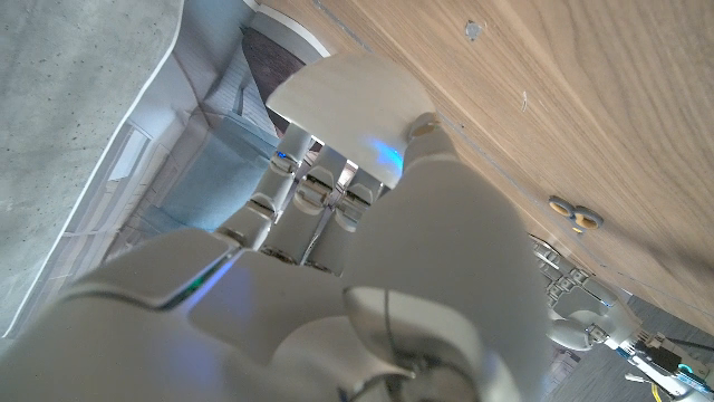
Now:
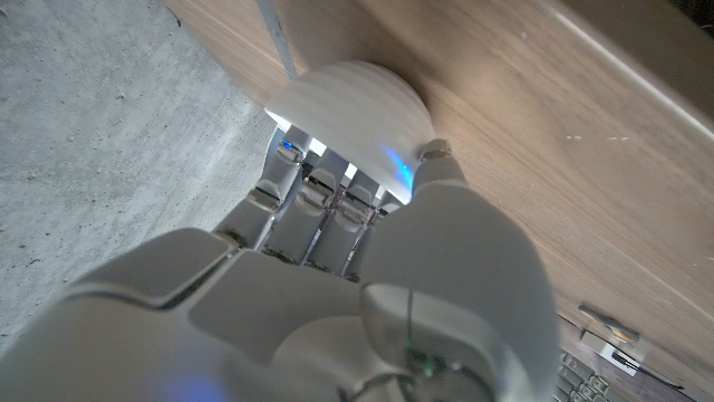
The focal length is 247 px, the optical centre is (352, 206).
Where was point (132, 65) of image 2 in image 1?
out of view
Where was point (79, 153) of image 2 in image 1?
out of view
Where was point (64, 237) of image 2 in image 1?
out of view
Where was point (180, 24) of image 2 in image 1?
out of view
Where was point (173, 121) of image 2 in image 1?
out of view
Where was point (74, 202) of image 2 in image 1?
out of view
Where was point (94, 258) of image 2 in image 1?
out of view
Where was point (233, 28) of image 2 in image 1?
out of view
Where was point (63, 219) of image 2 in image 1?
out of view
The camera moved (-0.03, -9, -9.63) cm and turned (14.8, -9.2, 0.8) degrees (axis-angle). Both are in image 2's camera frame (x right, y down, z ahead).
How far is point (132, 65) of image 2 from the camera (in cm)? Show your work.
Same point in image 1: out of view, so can't triangulate
Estimated depth ≈ 35.4 cm
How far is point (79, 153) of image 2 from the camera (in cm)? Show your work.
Same point in image 1: out of view, so can't triangulate
Estimated depth ≈ 35.0 cm
